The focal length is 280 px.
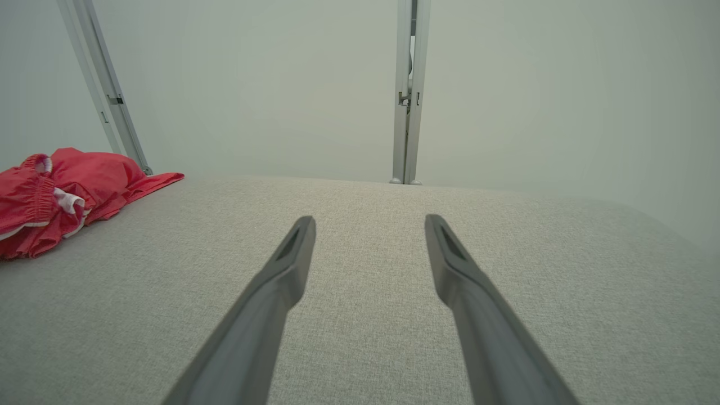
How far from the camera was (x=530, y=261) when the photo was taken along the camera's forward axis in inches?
12.61

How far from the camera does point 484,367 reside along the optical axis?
6.2cm

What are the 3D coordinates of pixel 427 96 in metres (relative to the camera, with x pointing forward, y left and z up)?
(0.784, -0.191, 0.298)

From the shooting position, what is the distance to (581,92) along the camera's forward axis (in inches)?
27.41

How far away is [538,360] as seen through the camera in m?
0.06

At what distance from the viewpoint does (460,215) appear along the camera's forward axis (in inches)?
16.29

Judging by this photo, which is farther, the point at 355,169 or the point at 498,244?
the point at 355,169

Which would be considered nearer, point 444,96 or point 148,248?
point 148,248

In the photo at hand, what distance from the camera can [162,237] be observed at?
0.37m

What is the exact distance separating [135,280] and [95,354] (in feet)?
0.28

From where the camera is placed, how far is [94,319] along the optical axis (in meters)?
0.26

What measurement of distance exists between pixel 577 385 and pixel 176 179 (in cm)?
68.4

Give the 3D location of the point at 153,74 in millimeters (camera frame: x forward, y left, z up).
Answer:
(907, 696, 429)

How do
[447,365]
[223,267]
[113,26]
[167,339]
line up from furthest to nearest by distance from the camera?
[113,26] > [223,267] > [167,339] > [447,365]

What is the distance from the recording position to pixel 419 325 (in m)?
0.25

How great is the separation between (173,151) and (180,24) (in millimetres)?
441

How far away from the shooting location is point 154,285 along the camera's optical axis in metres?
0.30

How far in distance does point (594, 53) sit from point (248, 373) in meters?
0.94

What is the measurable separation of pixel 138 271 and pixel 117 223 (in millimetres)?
153

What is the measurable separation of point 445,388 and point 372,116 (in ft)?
2.47

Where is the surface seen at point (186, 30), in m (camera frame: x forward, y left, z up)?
(0.829, 0.534, 0.527)

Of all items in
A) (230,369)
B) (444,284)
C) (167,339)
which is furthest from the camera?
(167,339)

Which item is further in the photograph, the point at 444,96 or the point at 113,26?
the point at 113,26
